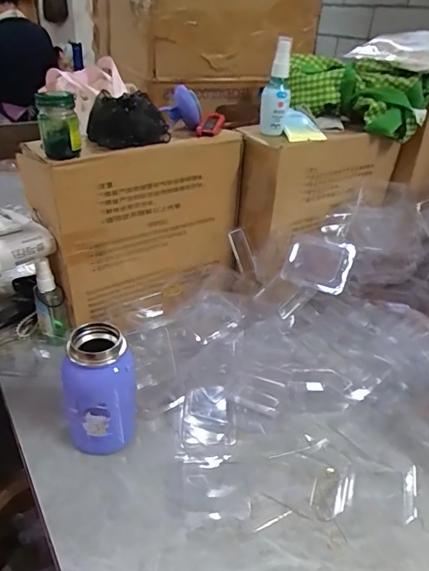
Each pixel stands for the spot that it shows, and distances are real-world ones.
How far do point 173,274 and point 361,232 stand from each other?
303 mm

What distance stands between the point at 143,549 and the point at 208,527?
0.218 feet

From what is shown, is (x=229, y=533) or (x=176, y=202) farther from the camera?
(x=176, y=202)

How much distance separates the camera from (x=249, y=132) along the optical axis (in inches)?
26.04

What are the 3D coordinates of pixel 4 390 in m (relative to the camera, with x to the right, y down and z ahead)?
(-0.279, 0.139, 0.564)

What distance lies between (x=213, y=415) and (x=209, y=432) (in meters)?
0.022

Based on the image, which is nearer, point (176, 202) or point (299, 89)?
point (176, 202)

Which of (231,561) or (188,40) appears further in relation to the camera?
(188,40)

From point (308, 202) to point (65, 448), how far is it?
0.494 m

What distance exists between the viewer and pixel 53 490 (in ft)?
1.452

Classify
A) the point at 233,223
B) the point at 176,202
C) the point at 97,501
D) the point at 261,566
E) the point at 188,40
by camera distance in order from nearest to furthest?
the point at 261,566, the point at 97,501, the point at 176,202, the point at 233,223, the point at 188,40

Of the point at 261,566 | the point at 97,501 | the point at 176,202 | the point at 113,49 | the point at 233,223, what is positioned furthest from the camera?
the point at 113,49

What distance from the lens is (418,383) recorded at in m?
0.611

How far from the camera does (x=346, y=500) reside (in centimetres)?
45.1

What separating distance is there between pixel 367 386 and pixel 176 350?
0.863 ft

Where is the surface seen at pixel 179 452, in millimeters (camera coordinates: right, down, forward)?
(-41, 193, 494)

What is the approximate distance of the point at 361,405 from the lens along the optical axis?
56.4 centimetres

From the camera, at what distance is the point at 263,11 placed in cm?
78.4

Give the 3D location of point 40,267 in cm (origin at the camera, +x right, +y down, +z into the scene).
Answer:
(-23.2, -2.3, 57.5)

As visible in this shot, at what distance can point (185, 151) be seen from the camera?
0.600 meters

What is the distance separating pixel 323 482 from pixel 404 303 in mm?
371

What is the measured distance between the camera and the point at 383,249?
69.8cm

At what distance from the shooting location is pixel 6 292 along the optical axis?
0.742m
